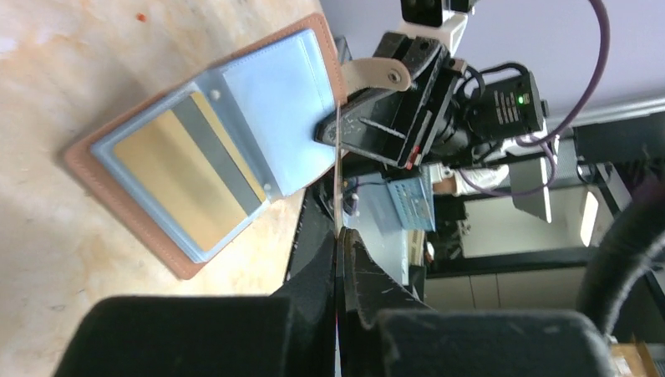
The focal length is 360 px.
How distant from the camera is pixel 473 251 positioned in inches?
201.35

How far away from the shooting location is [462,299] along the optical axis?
4706 millimetres

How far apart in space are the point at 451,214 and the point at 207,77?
5.83m

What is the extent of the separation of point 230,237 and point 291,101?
97 mm

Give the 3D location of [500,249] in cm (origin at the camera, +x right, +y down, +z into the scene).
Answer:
(237.0, 86.4, 501.0)

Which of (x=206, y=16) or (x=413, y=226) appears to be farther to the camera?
(x=413, y=226)

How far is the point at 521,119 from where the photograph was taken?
0.31 meters

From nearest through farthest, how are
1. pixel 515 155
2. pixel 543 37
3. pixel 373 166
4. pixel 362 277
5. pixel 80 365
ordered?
pixel 80 365 → pixel 362 277 → pixel 373 166 → pixel 515 155 → pixel 543 37

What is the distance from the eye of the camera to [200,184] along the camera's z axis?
214 mm

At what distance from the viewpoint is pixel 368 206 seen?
695 mm

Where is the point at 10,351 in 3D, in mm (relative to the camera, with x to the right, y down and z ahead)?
(-127, 64, 144)

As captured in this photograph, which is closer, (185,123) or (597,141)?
(185,123)

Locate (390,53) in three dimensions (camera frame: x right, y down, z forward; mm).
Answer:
(46, -107, 284)

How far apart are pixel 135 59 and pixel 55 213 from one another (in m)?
0.11

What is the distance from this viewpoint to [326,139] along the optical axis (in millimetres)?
242

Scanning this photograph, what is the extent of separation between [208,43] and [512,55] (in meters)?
0.62

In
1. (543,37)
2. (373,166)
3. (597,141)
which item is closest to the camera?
(373,166)

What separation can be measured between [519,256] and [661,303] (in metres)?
1.46

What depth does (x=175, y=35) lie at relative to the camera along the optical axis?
0.857ft

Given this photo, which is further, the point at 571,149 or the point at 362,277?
the point at 571,149

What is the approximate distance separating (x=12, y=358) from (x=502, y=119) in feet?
1.16

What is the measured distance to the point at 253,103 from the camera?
0.694 feet

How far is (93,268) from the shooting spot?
0.18 m
